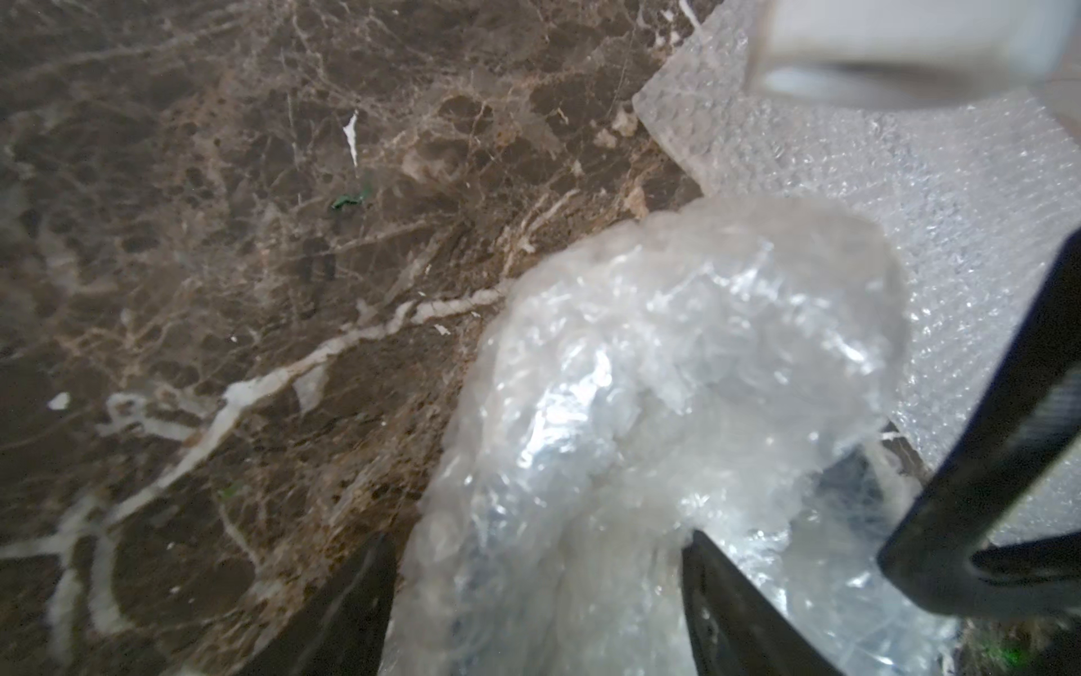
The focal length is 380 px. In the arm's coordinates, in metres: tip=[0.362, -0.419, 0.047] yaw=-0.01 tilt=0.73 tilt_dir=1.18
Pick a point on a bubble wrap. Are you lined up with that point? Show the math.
Bubble wrap: at (966, 179)
Going straight down, the gripper lands at: (505, 522)
Error right in the picture ≈ 0.292 m
Error up in the picture ≈ 0.168 m
Picture right, in the arm's axes = (cos(yaw), sin(yaw)) = (cos(-0.01), sin(-0.01)) = (1.000, -0.010)
Picture up, in the arm's axes = (-sin(yaw), cos(yaw)) = (0.010, 1.000)
Move = error right × picture right + error up × picture up = 0.292 × (1.000, -0.010) + 0.168 × (0.010, 1.000) = (0.294, 0.165) m
Target = tip + move = (0.362, -0.419) + (0.294, 0.165) = (0.656, -0.254) m
Distance to move = √(0.294² + 0.165²) = 0.337 m
Lined up (within 0.02 m)? 0.337 ≥ 0.02, so no
